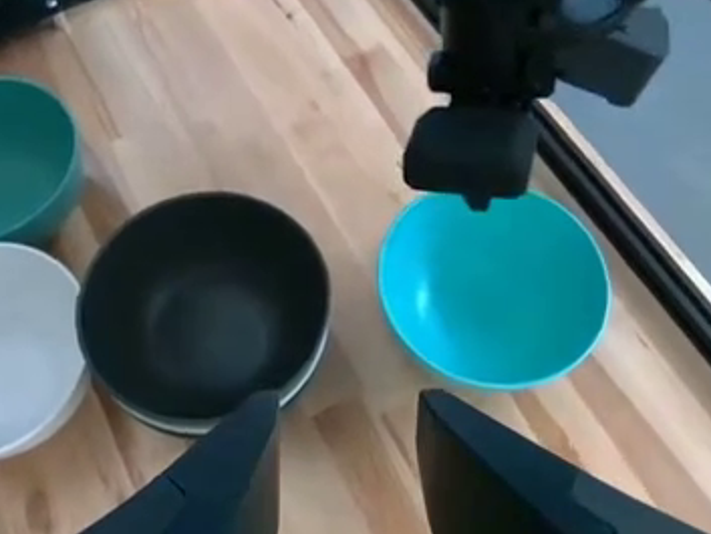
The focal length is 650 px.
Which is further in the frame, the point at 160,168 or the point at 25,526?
the point at 160,168

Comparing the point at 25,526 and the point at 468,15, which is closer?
the point at 468,15

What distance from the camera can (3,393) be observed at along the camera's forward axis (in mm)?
449

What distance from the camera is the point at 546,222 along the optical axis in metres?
0.475

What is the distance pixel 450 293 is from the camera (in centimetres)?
50.7

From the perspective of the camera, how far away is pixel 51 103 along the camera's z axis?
502mm

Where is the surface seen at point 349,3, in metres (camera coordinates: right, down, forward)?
(-0.008, -0.256, 0.659)

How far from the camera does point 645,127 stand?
5.641 ft

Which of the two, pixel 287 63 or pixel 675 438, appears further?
pixel 287 63

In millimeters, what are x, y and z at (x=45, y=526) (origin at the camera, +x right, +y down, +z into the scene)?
(-213, 178, 423)

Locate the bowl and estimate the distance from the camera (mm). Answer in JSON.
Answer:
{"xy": [494, 289], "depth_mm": 502}

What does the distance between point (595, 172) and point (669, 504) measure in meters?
0.259

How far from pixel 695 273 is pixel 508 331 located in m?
0.158

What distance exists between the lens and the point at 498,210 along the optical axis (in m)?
0.485

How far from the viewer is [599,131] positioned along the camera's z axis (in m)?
1.706

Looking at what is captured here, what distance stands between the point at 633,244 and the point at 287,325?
284mm

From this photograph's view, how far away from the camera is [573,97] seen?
1.754 metres

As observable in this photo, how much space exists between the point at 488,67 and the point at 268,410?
30.1 cm
